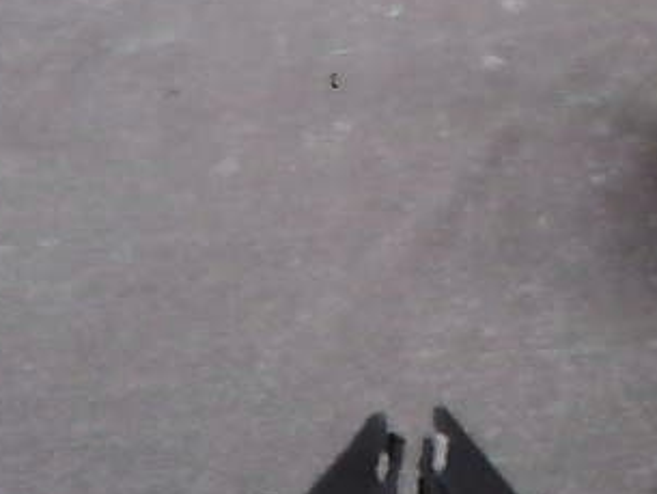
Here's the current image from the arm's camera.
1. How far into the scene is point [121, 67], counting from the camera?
Approx. 49 cm.
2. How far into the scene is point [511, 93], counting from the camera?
Approx. 44 cm.
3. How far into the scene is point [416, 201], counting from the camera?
Approx. 37 cm.
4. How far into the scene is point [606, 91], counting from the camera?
Approx. 43 cm.
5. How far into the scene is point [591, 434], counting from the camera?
Approx. 27 cm.
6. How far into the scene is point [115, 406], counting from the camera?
Approx. 30 cm.
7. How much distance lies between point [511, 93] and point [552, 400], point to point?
Approx. 19 cm.
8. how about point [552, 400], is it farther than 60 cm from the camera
No.
